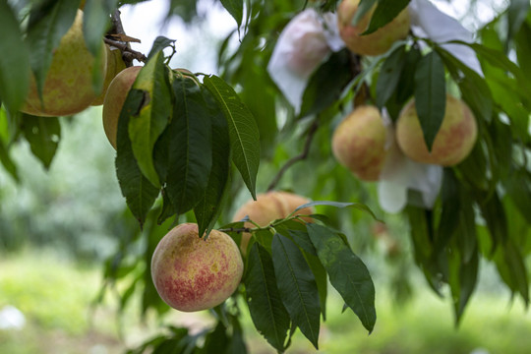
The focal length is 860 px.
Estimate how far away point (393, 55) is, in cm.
92.0
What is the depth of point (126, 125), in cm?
57.0
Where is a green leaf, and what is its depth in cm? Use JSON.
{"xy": [216, 171], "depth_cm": 61.5}
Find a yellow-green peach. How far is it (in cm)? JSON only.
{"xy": [67, 77], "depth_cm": 59.4}
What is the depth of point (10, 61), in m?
0.490
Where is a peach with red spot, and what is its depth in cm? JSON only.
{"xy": [196, 268], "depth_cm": 66.0}
